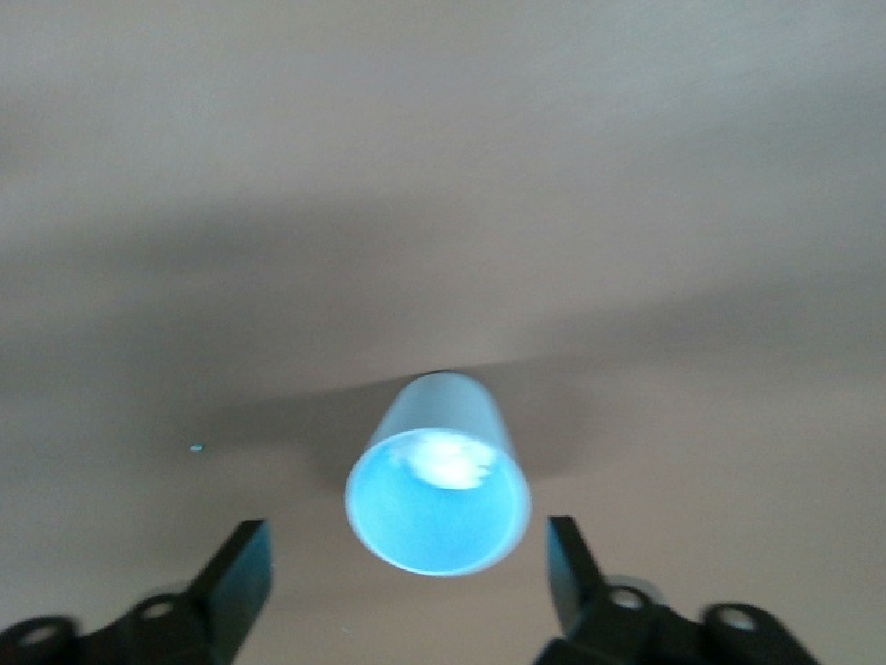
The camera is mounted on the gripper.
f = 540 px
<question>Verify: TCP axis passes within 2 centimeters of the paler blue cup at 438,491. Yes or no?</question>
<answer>no</answer>
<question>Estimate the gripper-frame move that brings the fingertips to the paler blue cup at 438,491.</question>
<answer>right 0.7 centimeters, then down 3.6 centimeters, then forward 11.6 centimeters</answer>
